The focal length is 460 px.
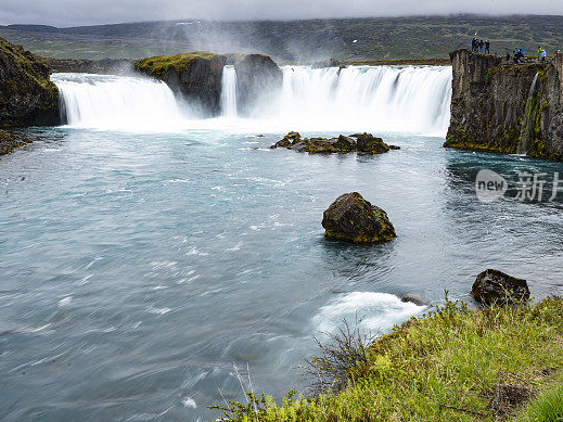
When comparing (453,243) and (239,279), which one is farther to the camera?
(453,243)

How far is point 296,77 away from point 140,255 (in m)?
63.1

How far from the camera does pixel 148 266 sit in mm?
15168

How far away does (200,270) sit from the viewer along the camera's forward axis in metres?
14.7

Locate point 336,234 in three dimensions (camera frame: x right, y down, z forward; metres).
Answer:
(2.07, 0.87, 17.17)

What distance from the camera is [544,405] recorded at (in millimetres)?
4707

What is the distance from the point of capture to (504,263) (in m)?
14.7

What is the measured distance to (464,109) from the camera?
41.7m

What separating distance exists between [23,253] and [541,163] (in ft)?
110

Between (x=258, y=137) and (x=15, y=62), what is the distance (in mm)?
29225

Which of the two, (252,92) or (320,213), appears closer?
(320,213)

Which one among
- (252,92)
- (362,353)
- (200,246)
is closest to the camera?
(362,353)

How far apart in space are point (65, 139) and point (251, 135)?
64.0ft

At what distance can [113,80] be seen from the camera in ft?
207

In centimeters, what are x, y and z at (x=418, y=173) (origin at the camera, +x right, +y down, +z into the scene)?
(915, -258, 3049)

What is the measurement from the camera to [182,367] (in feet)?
31.9

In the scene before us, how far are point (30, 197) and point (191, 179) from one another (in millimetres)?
8887

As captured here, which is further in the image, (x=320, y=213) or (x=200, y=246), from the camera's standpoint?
(x=320, y=213)

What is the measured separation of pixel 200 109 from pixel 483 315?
221ft

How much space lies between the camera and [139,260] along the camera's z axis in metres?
15.6

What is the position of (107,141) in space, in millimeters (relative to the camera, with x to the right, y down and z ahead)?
(-16961, -6832, 44331)

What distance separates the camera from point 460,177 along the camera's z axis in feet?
96.3

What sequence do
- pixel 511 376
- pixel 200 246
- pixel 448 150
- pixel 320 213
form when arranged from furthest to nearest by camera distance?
pixel 448 150, pixel 320 213, pixel 200 246, pixel 511 376
